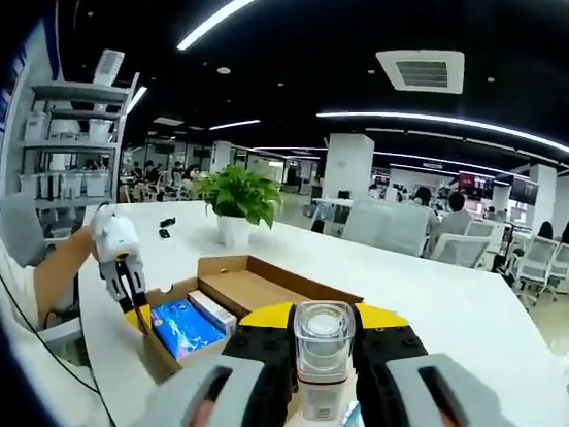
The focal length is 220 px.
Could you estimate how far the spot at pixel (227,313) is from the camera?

The depth is 345 mm.

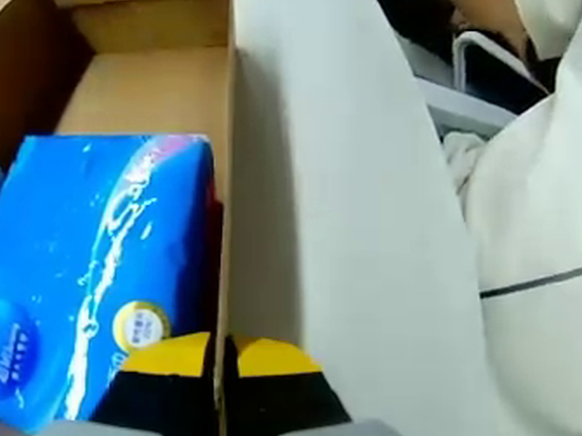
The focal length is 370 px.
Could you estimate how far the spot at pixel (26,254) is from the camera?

The depth is 116 mm.

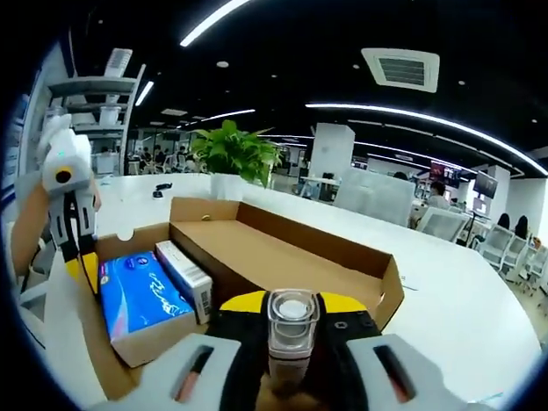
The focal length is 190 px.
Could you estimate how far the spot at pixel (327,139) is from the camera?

The depth is 4898 mm.

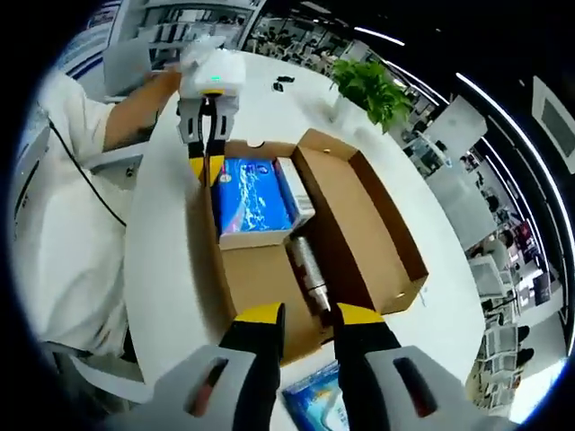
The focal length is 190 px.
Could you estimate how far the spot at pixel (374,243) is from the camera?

The depth is 283 mm.

